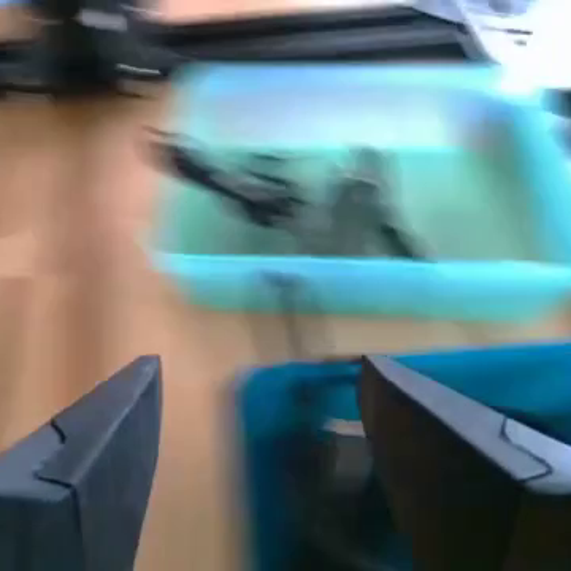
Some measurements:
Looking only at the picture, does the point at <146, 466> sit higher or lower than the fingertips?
Lower

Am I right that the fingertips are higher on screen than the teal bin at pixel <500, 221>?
No

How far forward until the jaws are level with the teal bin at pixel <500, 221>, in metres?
0.266 metres

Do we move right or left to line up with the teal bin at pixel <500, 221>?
Right

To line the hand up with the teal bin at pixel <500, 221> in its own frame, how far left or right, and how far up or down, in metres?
0.191 metres to the right / 0.030 metres down

